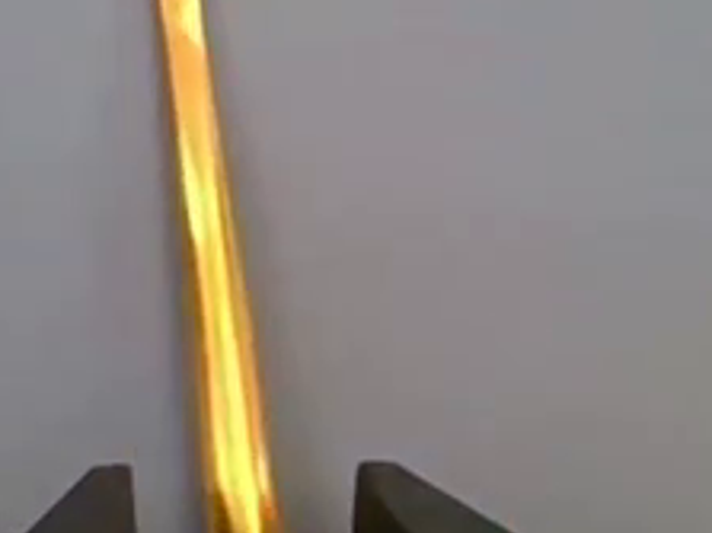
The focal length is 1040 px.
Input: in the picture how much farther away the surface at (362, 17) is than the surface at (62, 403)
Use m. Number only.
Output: 0.024
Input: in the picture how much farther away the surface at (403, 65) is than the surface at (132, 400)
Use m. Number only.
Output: 0.021
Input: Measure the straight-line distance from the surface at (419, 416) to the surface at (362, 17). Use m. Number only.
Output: 0.053
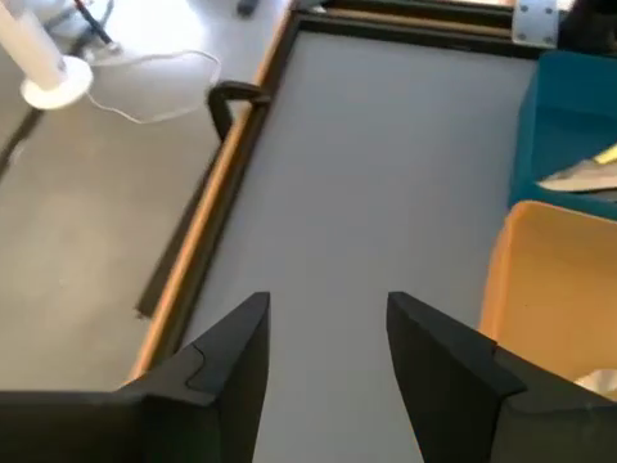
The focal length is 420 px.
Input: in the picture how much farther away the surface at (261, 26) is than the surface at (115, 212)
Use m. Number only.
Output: 0.435
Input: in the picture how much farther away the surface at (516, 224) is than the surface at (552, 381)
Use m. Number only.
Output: 0.314
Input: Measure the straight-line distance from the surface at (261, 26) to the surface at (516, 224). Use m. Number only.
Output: 1.781
